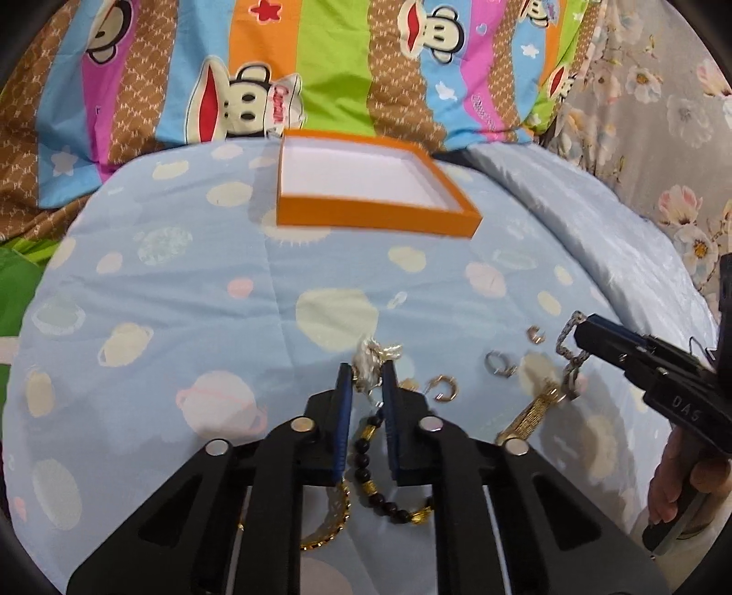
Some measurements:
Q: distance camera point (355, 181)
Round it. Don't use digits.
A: Thirty-two centimetres
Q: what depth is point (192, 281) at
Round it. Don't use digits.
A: Seventeen centimetres
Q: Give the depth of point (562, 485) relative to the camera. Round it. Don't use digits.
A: Five centimetres
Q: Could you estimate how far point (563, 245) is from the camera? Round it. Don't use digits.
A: Thirty-seven centimetres
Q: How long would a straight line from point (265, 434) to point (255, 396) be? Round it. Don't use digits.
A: Two centimetres
